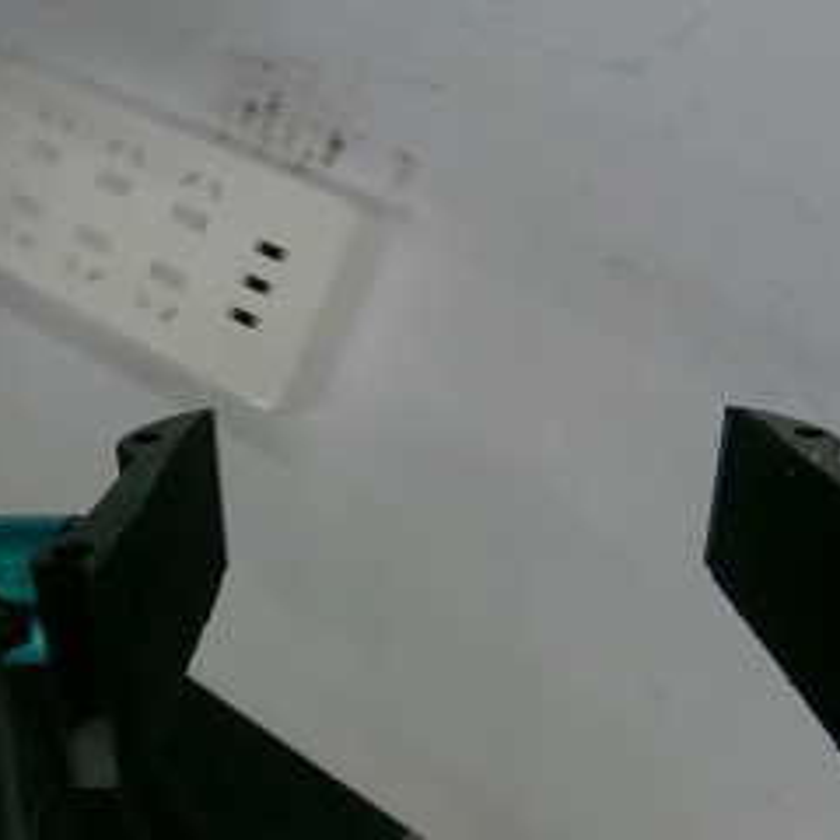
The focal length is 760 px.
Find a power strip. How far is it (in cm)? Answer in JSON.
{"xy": [201, 253], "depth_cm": 30.5}
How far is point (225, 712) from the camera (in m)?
0.333
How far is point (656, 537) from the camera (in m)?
0.271
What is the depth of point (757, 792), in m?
0.259
